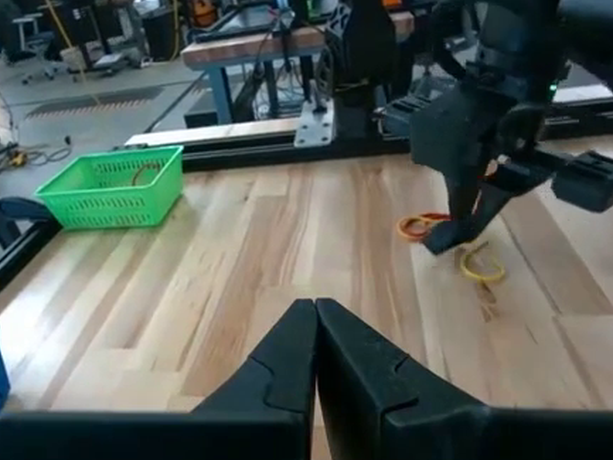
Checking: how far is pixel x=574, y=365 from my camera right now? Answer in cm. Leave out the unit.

29.7

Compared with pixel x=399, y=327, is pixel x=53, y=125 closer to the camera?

no

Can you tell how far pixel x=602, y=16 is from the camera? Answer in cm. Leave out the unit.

24.3

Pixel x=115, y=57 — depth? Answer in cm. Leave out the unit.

529.5

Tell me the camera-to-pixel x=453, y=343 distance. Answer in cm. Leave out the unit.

32.4

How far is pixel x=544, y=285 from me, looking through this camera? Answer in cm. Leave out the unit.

36.3

